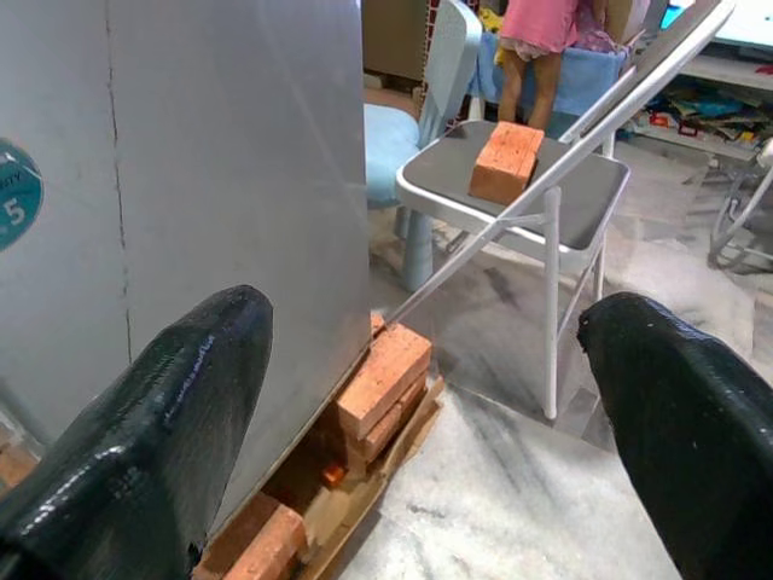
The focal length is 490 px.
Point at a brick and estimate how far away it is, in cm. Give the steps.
Location: (506, 161)
Edge pixels: (477, 155), (532, 170)
Span in the image = sqrt((532 - 477)^2 + (170 - 155)^2) = 57 px
Physical span ≈ 10.1 cm
Distance from the camera = focal length * physical span / span in the image = 490 * 10.1 / 57 = 86.8 cm
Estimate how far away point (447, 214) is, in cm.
87.4
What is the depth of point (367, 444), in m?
0.83
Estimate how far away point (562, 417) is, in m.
1.00
